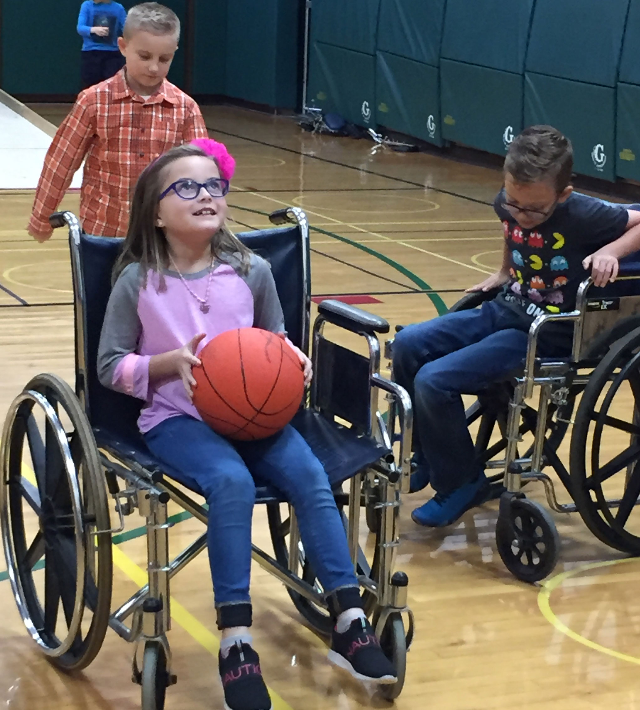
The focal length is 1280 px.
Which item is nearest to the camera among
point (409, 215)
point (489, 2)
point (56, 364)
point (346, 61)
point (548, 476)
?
point (548, 476)

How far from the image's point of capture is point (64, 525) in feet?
7.53

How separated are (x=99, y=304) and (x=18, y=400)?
0.83 ft

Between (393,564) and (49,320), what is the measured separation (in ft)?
9.00

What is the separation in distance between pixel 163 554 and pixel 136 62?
1.67 m

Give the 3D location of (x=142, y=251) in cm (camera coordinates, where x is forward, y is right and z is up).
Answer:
(243, -34, 20)

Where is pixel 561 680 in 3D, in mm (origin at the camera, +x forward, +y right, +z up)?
(2344, 443, -596)

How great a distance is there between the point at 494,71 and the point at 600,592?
674cm

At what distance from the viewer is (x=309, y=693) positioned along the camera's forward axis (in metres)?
2.27

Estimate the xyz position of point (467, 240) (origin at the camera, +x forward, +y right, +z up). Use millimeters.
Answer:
(6730, 776, 600)

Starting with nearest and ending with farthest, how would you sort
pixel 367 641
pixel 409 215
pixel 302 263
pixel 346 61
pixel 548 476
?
1. pixel 367 641
2. pixel 302 263
3. pixel 548 476
4. pixel 409 215
5. pixel 346 61

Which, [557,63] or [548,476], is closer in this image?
[548,476]

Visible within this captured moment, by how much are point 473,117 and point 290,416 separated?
729 centimetres

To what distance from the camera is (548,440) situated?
290cm

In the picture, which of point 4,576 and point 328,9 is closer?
point 4,576

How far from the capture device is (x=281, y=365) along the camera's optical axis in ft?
7.50

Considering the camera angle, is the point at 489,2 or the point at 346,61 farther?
the point at 346,61

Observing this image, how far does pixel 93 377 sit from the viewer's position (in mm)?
2434

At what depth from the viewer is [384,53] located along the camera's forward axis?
1027 centimetres

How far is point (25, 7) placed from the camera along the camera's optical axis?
475 inches

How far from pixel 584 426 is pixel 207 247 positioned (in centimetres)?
88

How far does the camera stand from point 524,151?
278cm

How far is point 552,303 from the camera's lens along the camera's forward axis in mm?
2908
